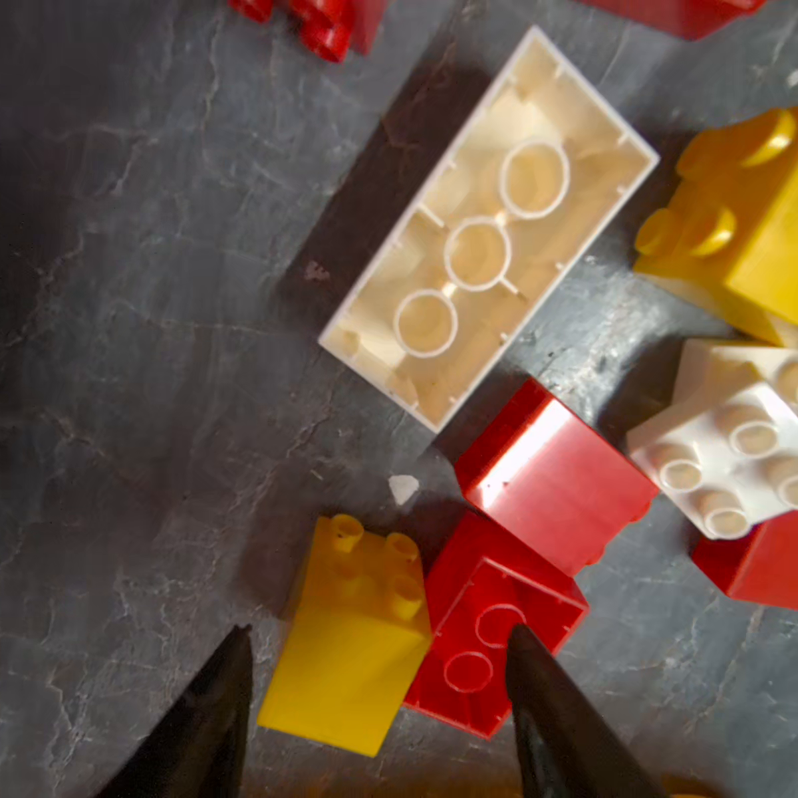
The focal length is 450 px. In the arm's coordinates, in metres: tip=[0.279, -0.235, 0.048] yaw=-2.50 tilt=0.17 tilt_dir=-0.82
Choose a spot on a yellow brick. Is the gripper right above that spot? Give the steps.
Yellow brick: at (346, 664)
Spot straight below the gripper: (376, 615)
Error right in the image: about -0.006 m
Error up in the image: about -0.012 m
Image right, in the arm's axes = (cos(yaw), sin(yaw)) = (cos(-2.50), sin(-2.50)) = (-0.801, -0.598)
Image up, in the arm's axes = (-sin(yaw), cos(yaw)) = (0.598, -0.801)
Move = error right * image right + error up * image up = -0.006 * (-0.801, -0.598) + (-0.012) * (0.598, -0.801) = (-0.002, 0.013) m
New position = tip + move = (0.279, -0.235) + (-0.002, 0.013) = (0.277, -0.222) m
Distance to move = sqrt((-0.002)^2 + 0.013^2) = 0.013 m
Lined up (within 0.02 m)? 0.013 < 0.02, so yes
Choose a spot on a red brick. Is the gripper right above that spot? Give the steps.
Red brick: at (471, 622)
Spot straight below the gripper: (376, 615)
Error right in the image: about 0.026 m
Error up in the image: about -0.011 m
Image right, in the arm's axes = (cos(yaw), sin(yaw)) = (cos(-2.50), sin(-2.50)) = (-0.801, -0.598)
Image up, in the arm's axes = (-sin(yaw), cos(yaw)) = (0.598, -0.801)
Move = error right * image right + error up * image up = 0.026 * (-0.801, -0.598) + (-0.011) * (0.598, -0.801) = (-0.027, -0.007) m
New position = tip + move = (0.279, -0.235) + (-0.027, -0.007) = (0.252, -0.242) m
Distance to move = sqrt((-0.027)^2 + (-0.007)^2) = 0.028 m
Lined up (within 0.02 m)? 0.028 >= 0.02, so no
